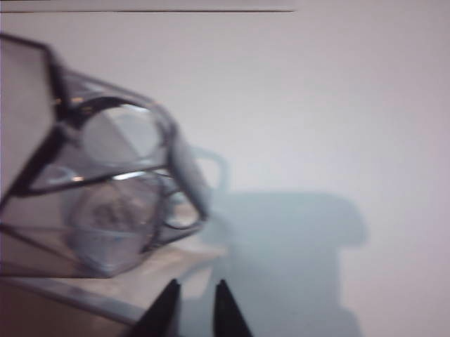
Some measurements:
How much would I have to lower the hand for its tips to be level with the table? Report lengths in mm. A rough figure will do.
66
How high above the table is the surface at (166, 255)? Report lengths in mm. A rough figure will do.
0
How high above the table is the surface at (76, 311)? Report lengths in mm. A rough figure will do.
20
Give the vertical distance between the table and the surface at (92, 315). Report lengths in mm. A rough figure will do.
20
